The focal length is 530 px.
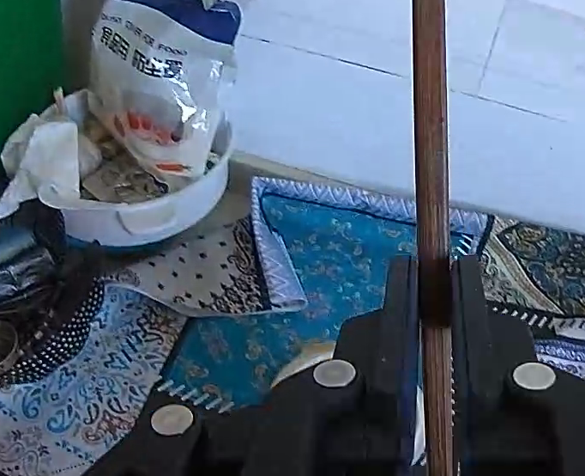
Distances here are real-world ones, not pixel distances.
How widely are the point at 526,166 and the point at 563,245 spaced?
9.2 cm

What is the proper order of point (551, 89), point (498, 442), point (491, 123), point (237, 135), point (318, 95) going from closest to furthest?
point (498, 442), point (551, 89), point (491, 123), point (318, 95), point (237, 135)

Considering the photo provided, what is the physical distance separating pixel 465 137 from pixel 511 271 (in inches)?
6.07

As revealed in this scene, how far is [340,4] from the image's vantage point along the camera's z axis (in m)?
0.411

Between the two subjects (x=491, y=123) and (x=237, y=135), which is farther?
(x=237, y=135)

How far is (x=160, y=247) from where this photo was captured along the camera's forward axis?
478 millimetres

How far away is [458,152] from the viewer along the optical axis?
0.461 m

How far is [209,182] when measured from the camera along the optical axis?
0.428 m

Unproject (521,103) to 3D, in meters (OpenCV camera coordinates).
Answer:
(0.193, -0.113, 0.408)

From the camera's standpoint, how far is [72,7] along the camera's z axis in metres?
0.494

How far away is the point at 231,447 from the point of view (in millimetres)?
77

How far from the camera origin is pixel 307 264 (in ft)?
1.657

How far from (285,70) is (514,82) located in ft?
0.679

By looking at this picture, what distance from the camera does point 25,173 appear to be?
0.385 metres

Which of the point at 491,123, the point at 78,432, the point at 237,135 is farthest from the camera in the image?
the point at 237,135

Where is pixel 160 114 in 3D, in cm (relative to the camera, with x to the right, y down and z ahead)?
(-10.4, -8.9, 39.1)

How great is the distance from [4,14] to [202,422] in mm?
448

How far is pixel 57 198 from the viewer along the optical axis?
373mm

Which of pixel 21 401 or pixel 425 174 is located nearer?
pixel 425 174

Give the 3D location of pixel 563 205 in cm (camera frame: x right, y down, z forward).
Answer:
(25.7, -2.6, 45.8)

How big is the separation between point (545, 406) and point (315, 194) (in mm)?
442

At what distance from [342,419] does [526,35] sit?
1.273 ft

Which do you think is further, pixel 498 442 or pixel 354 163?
pixel 354 163
